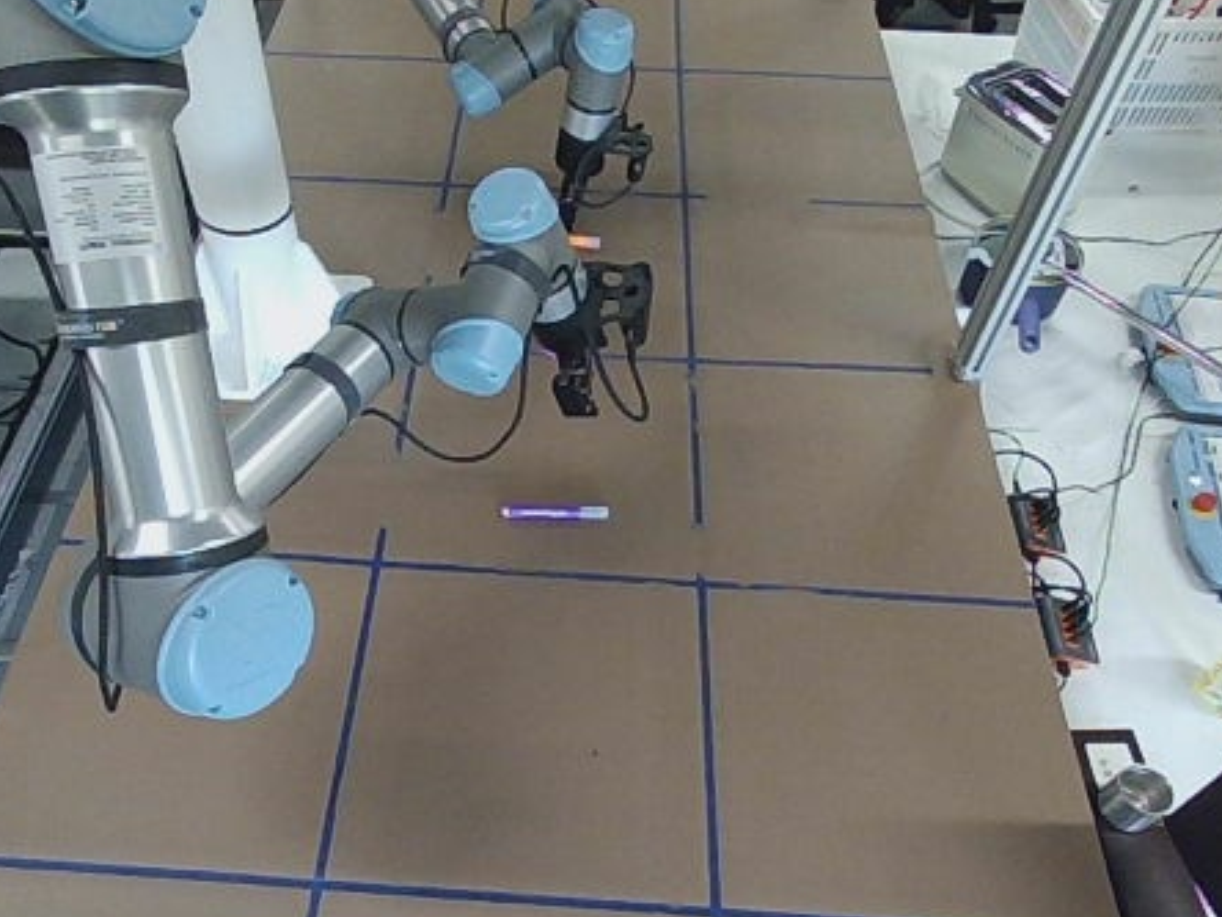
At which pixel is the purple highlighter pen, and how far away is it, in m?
(516, 510), 1.295 m
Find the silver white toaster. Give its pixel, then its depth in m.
(1003, 119), 1.741 m
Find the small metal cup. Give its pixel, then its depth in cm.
(1135, 799), 108.5 cm
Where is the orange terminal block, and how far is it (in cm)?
(1063, 615), 128.7 cm
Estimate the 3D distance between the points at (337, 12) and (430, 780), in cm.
170.9
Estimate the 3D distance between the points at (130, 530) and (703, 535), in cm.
78.2
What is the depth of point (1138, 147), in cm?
196.9
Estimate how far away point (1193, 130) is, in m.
1.977
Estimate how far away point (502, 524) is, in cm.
129.1
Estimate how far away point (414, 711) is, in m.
1.137
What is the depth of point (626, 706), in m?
1.141
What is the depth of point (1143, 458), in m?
1.500
